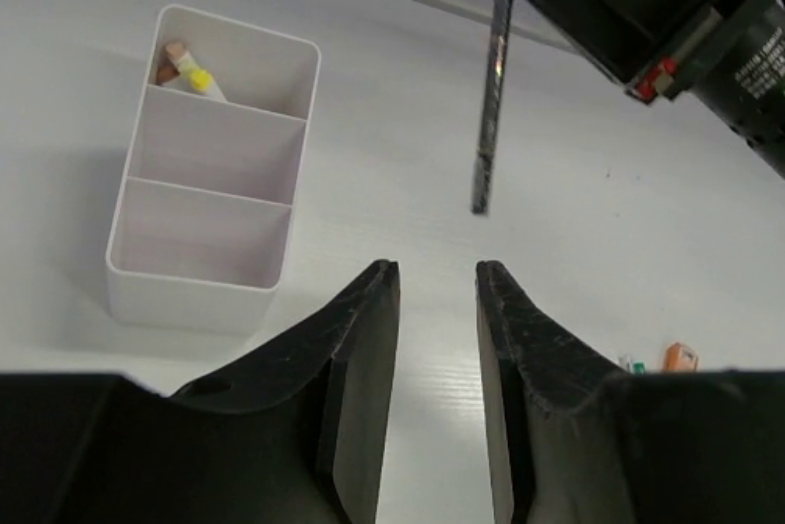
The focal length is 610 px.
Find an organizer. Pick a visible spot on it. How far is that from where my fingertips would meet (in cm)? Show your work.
Where the fingertips would meet: at (435, 270), depth ≈ 14.9 cm
Organizer: at (200, 234), depth ≈ 37.9 cm
Forward = object depth − fingertip depth = 37.9 − 14.9 = 23.0 cm
Right of the fingertips ≈ -15.6 cm
Down from the fingertips ≈ 0.3 cm
Distance = √(forward² + right² + down²) = √(23.0² + (-15.6)² + 0.3²) = 27.8 cm
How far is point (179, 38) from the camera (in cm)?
38.1
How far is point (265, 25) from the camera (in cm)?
56.0
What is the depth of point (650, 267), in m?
0.605
